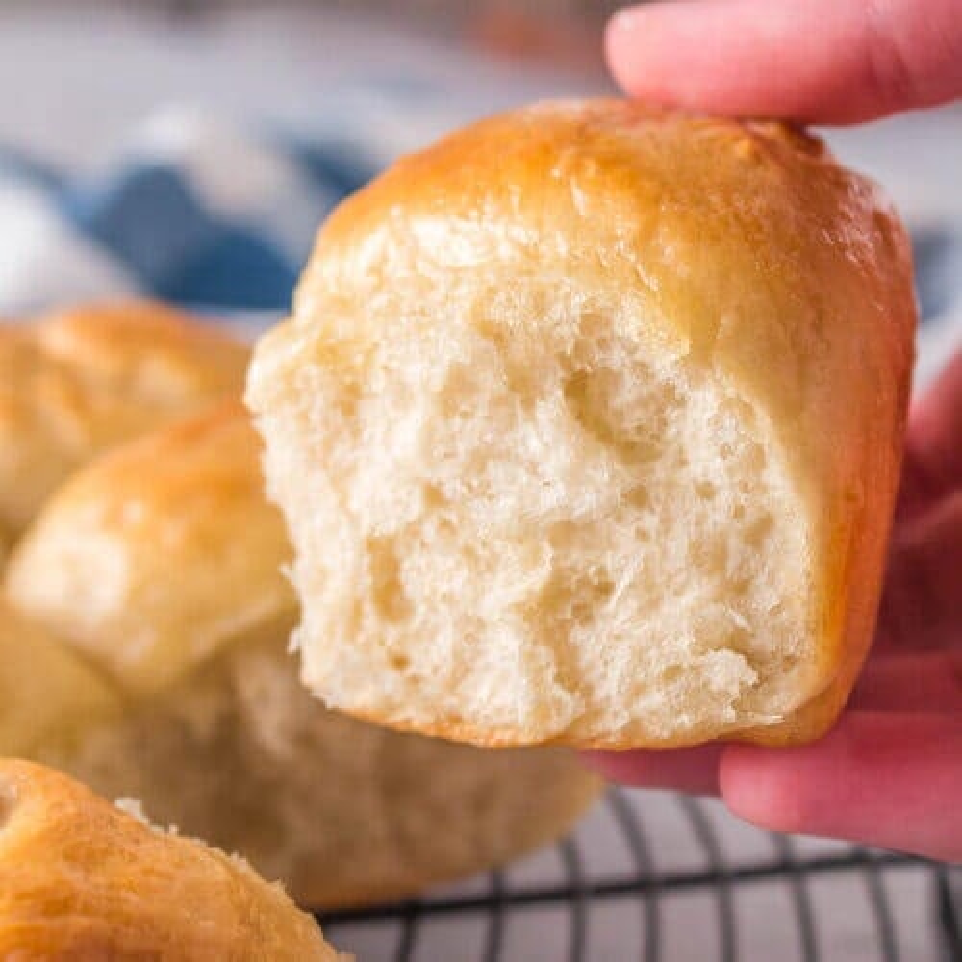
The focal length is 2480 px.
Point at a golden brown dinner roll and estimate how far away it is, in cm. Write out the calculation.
Pixel: (595, 430)
Edges: (341, 707), (832, 158)
Apparent span = √((832 − 341)² + (707 − 158)²) = 737 px
True span ≈ 8.2 cm
Distance from the camera = focal length × true span ÷ apparent span = 2480 × 8.2 ÷ 737 = 27.6 cm
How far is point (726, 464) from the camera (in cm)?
26.7
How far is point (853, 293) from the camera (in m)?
0.275
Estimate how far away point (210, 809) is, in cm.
34.9
